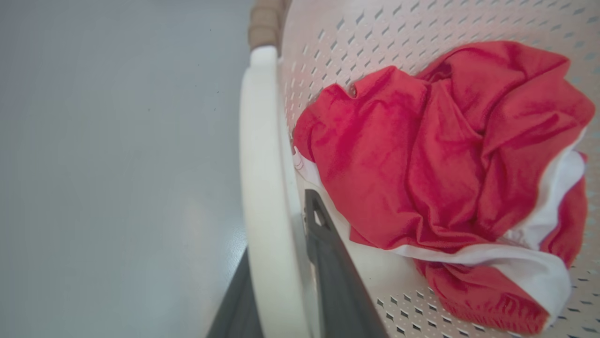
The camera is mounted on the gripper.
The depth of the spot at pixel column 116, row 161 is 39 cm.
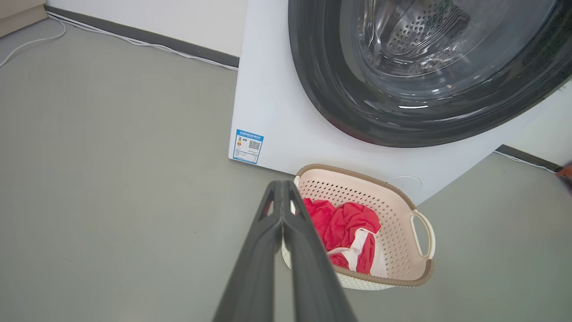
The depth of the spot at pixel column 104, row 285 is 42 cm.
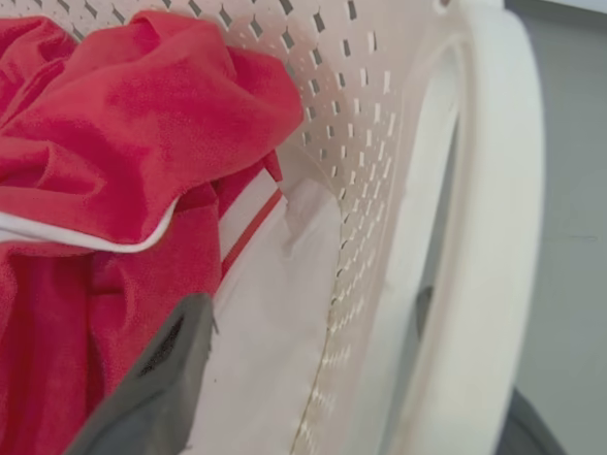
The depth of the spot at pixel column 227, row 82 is 15 cm.
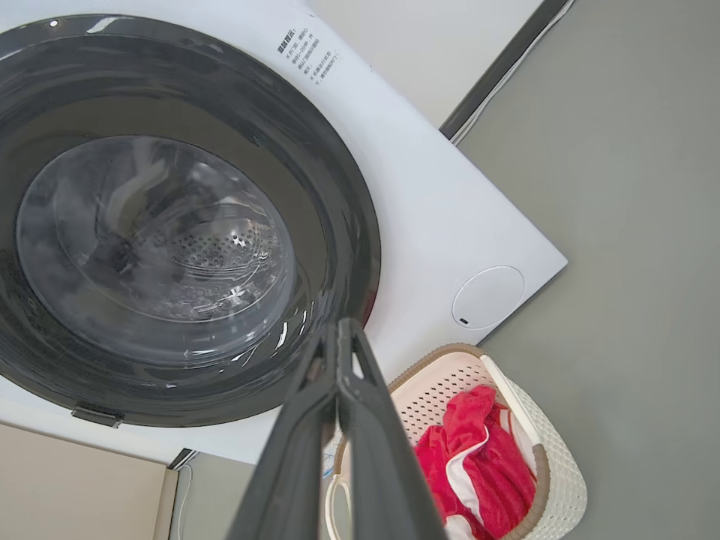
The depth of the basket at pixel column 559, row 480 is 34 cm.
